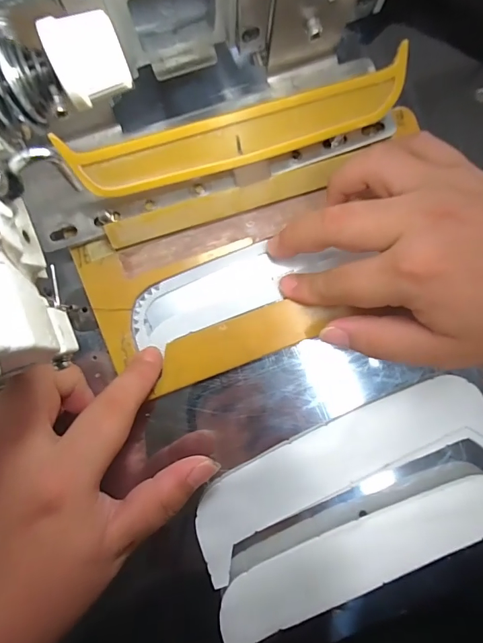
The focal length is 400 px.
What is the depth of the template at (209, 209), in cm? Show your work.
Edge pixels: (51, 142), (408, 44)
Actual span ~ 21.1 cm
Span in the image = sqrt((408 - 51)**2 + (142 - 44)**2) = 370 px
Depth = focal length * actual span / span in the image = 400 * 21.1 / 370 = 22.8 cm
